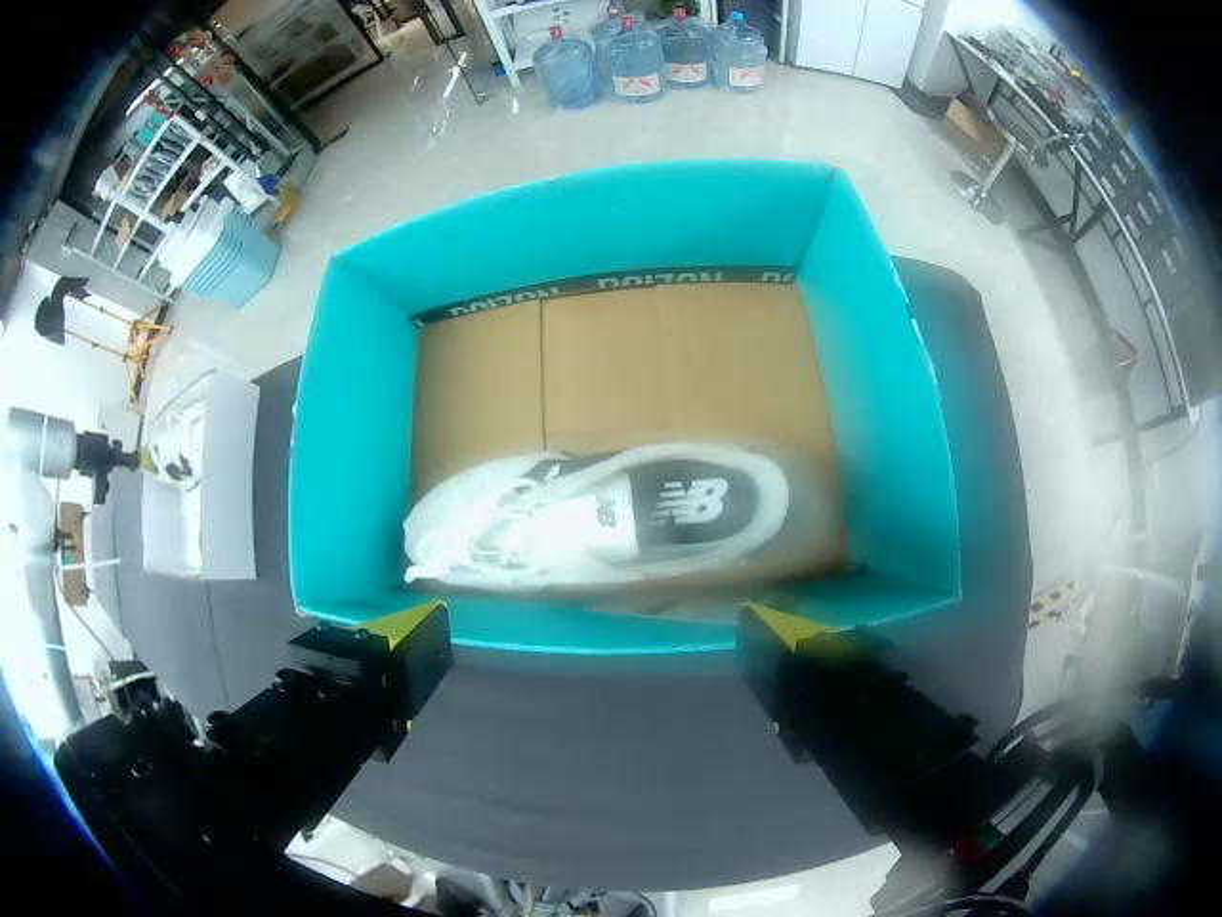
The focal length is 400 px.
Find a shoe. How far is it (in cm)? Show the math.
Pixel: (541, 520)
Endpoints: (592, 457), (601, 583)
Apparent span = √((601 - 592)² + (583 - 457)²) = 126 px
True span ≈ 7.7 cm
Depth = focal length × true span / apparent span = 400 × 7.7 / 126 = 24.4 cm
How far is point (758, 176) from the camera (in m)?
0.209
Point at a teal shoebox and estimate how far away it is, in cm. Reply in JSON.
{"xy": [791, 218], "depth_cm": 24.7}
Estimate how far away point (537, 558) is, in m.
0.242
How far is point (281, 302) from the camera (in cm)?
160.2
